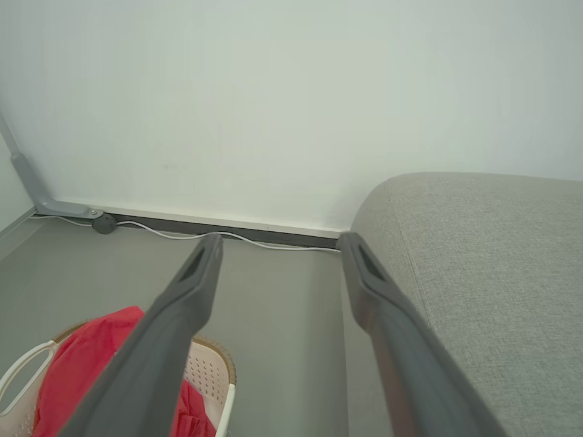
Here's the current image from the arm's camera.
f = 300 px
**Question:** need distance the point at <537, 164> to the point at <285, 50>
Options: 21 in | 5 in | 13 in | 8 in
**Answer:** 21 in

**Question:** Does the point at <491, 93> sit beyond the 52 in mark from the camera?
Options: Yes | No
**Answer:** No

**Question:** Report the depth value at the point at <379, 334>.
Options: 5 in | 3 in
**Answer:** 3 in

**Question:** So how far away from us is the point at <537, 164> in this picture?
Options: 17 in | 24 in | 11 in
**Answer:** 24 in

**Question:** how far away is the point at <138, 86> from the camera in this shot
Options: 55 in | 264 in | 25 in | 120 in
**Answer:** 25 in

